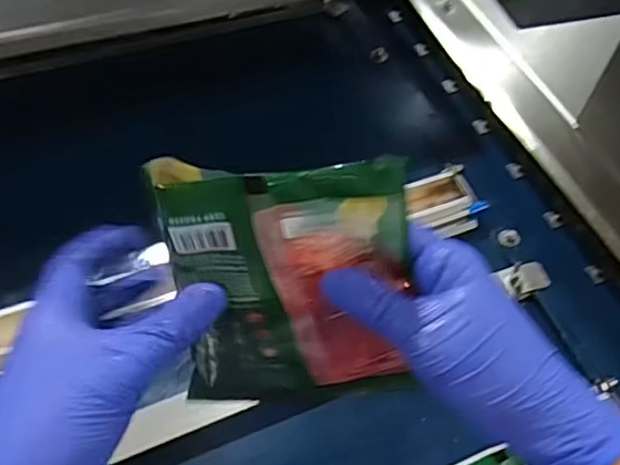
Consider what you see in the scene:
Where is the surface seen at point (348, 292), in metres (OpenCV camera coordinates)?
(0.017, 0.027, 0.279)

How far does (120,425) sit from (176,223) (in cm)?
8.5

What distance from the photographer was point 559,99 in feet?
2.103

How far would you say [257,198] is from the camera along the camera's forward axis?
0.256 meters

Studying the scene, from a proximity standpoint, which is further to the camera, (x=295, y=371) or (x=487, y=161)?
(x=487, y=161)

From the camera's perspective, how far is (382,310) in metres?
0.277

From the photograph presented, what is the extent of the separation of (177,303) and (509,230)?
371 millimetres

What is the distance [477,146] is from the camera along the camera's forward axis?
0.639 metres

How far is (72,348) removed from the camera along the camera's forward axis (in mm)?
258

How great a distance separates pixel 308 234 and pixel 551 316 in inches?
12.63

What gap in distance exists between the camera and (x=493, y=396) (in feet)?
0.885

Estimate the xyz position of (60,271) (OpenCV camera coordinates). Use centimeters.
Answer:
(-11.8, 1.9, 30.5)

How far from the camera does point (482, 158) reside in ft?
2.021

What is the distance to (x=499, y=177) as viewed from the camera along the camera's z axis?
60.5cm

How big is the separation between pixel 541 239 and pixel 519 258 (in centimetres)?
3.3

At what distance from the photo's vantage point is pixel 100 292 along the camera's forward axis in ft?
1.057

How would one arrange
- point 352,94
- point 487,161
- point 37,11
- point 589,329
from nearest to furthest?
point 589,329 < point 487,161 < point 352,94 < point 37,11

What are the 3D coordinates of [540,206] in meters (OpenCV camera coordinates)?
(0.218, -0.025, 0.584)

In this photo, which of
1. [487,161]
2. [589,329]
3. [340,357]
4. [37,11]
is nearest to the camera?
[340,357]

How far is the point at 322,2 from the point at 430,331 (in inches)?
22.14

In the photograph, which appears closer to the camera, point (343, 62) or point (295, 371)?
point (295, 371)

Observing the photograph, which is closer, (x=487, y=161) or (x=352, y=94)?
(x=487, y=161)

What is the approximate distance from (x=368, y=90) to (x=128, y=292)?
0.455 meters
